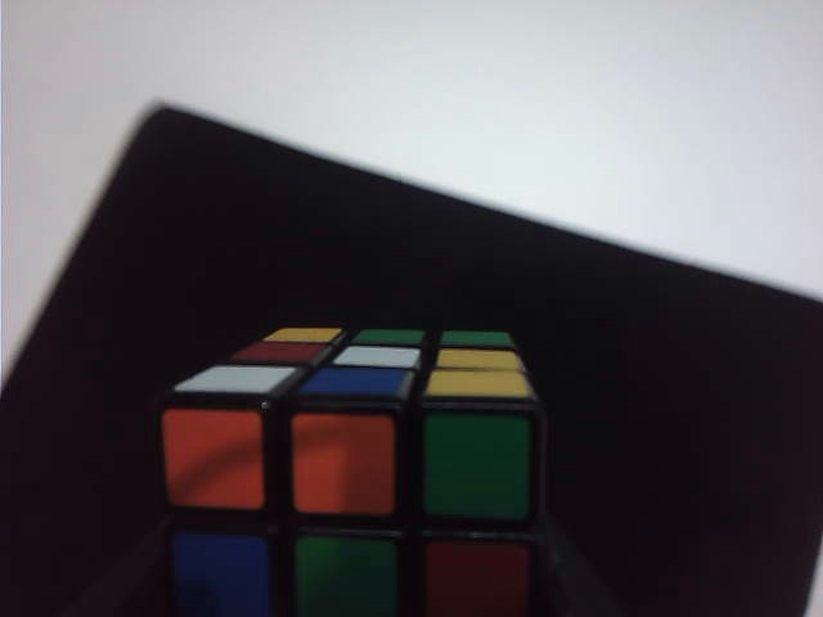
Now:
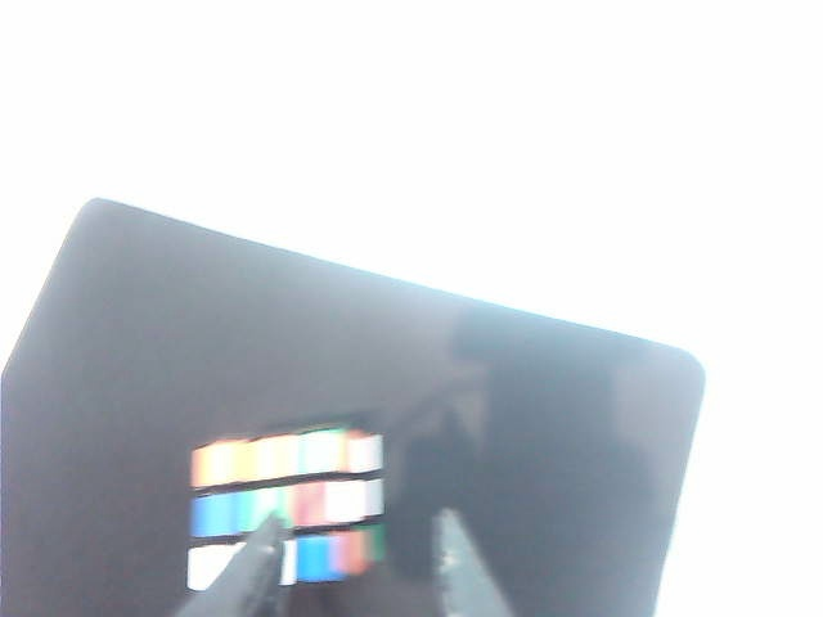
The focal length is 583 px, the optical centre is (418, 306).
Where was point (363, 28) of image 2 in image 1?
out of view
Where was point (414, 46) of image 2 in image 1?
out of view
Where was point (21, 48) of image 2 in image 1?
out of view
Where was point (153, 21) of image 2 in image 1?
out of view
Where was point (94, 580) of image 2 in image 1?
on the gripper
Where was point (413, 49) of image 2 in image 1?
out of view
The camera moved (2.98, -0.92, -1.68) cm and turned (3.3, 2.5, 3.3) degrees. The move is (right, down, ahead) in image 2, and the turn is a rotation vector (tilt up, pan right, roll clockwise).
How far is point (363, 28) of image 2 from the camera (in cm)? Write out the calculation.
Same point in image 1: out of view, so can't triangulate
Depth: about 33.4 cm
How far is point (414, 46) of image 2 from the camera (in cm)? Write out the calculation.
Same point in image 1: out of view, so can't triangulate
Depth: about 32.7 cm
